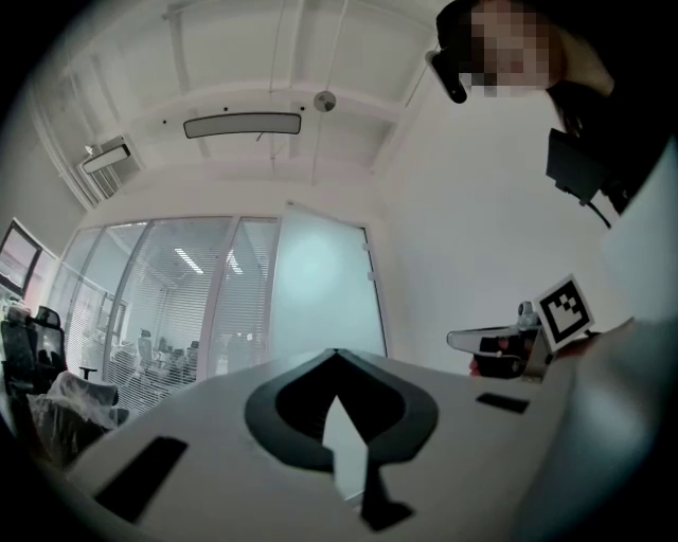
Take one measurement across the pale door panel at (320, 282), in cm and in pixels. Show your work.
True size ≈ 88.0 cm
Edges: (273, 283), (373, 281)
Size in the image = √((373 − 273)² + (283 − 281)²) = 100 px
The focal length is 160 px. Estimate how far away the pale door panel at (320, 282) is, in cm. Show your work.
Depth = focal length × true size ÷ size in the image = 160 × 88.0 ÷ 100 = 140.8 cm
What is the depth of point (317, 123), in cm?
178.0
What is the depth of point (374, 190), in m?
2.18
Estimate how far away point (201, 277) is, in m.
1.09
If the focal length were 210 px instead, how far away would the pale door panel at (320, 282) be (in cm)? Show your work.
Depth = focal length × true size ÷ size in the image = 210 × 88.0 ÷ 100 = 184.8 cm
